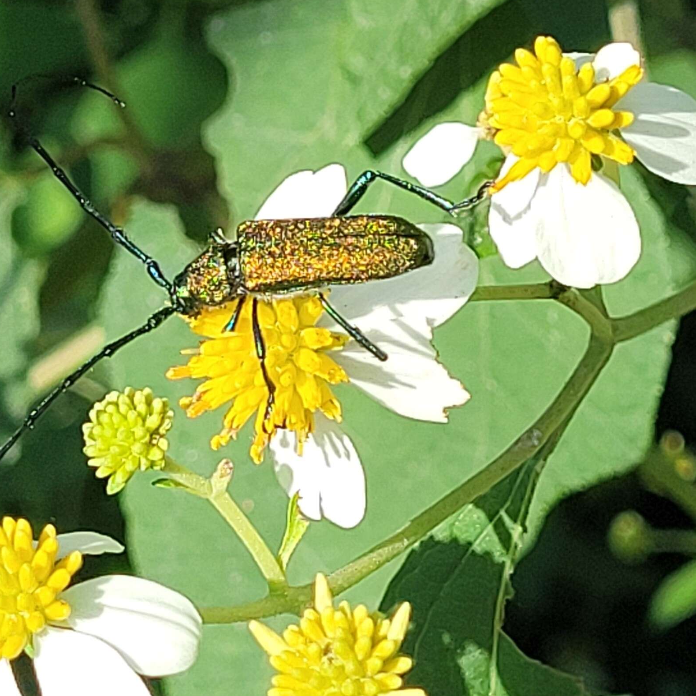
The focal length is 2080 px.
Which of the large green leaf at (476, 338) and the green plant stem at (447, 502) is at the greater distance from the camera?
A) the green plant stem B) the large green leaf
B

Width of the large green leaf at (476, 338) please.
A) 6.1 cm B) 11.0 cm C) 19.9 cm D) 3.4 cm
D

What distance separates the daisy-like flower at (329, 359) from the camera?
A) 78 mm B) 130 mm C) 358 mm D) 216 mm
B

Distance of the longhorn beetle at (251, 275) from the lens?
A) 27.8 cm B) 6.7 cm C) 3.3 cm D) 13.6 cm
D

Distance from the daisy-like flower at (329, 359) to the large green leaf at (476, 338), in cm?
2.0 cm

